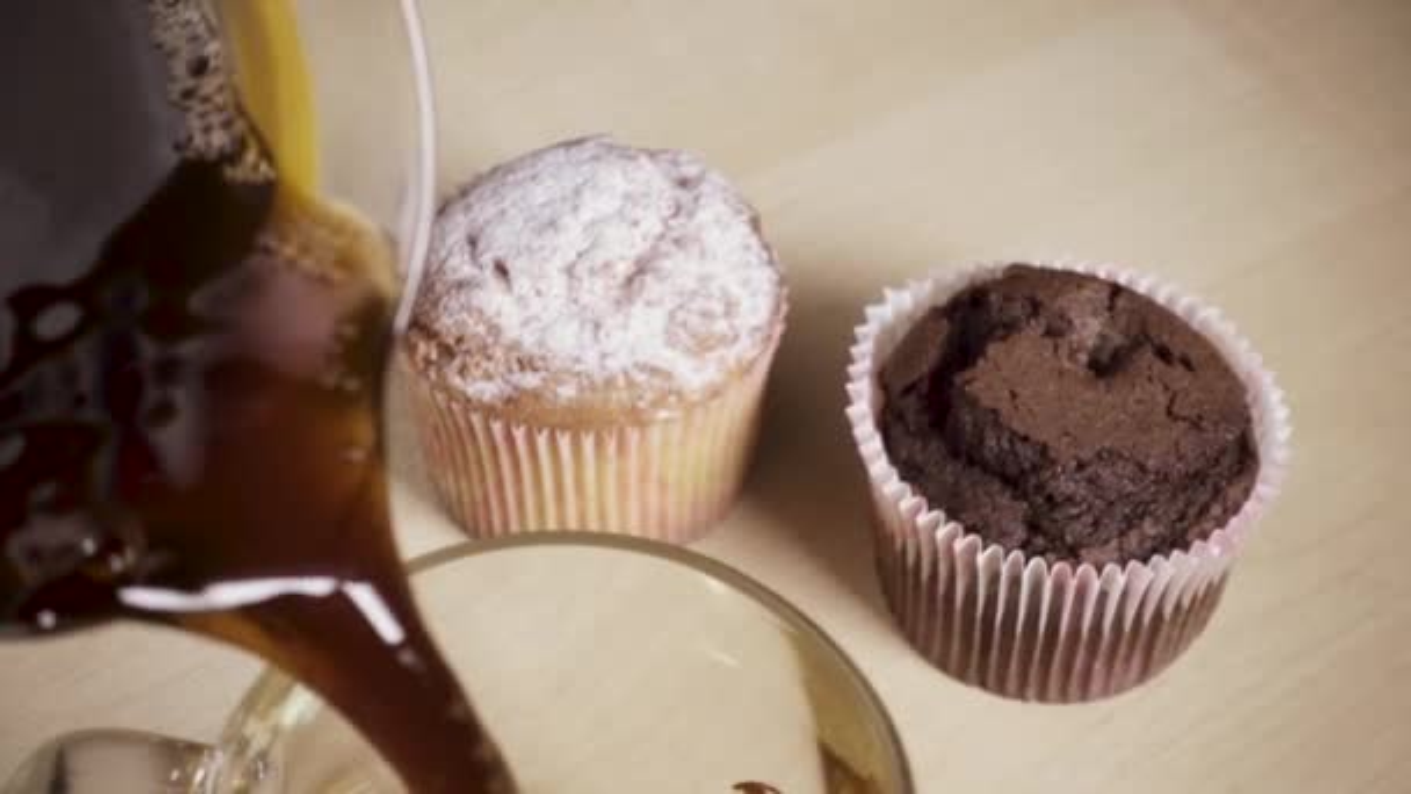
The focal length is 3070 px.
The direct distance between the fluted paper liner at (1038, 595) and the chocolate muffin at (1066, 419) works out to 30 mm.
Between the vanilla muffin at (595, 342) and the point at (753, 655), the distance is 75 mm.
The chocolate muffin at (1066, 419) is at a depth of 498 mm.
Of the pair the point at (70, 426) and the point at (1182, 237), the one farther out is the point at (1182, 237).
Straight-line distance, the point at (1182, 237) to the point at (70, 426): 260 mm.
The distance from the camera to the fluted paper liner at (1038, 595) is 505 mm.
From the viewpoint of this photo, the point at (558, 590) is 468 mm away.
